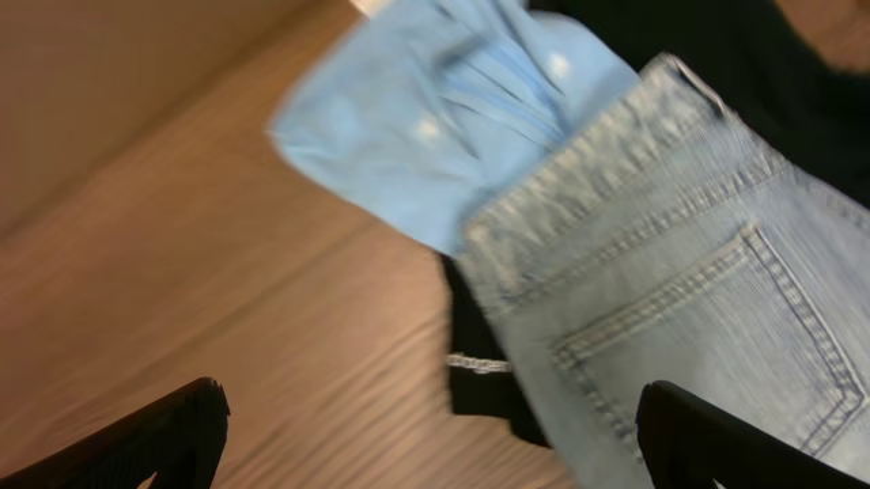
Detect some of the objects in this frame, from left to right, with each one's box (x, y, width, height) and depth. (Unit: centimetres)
1. light blue cloth: [269, 0, 370, 254]; 29.9 cm
2. black cloth: [442, 0, 428, 429]; 27.3 cm
3. blue denim jeans: [459, 56, 411, 433]; 24.8 cm

